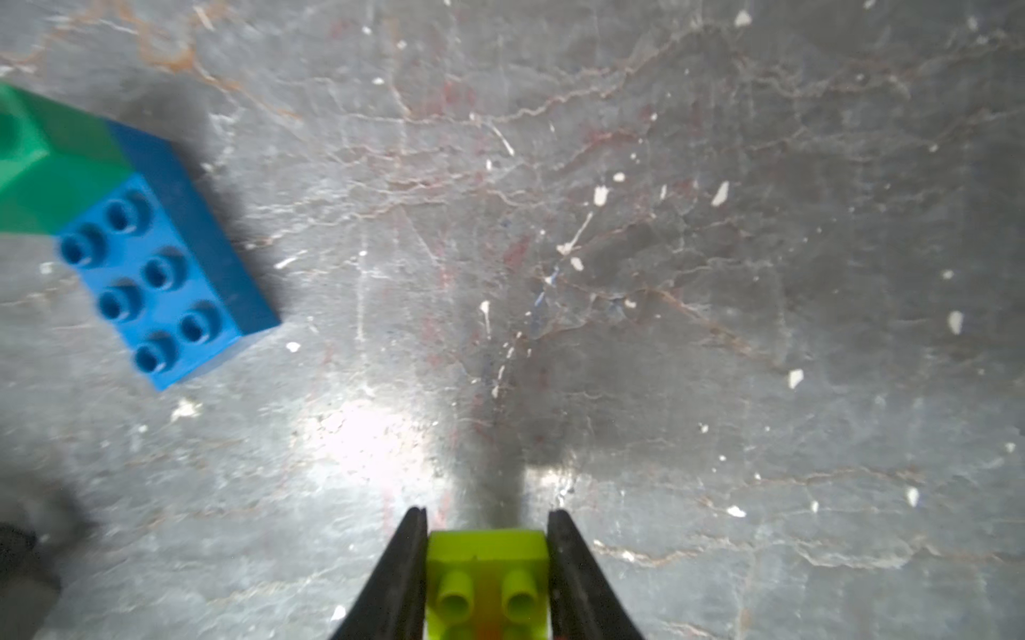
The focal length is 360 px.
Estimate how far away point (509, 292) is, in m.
0.112
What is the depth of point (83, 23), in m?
0.105
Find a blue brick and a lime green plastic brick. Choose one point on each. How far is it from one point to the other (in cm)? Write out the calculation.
Blue brick: pixel (147, 247), depth ~ 9.7 cm
Lime green plastic brick: pixel (486, 567), depth ~ 8.0 cm
Offset in the image plane ~ 11.6 cm
Depth offset = 9.7 - 8.0 = 1.7 cm
Total distance = sqrt(offset in the image plane**2 + depth offset**2) = sqrt(11.6**2 + 1.7**2) = 11.7 cm
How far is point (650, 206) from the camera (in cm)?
10.7
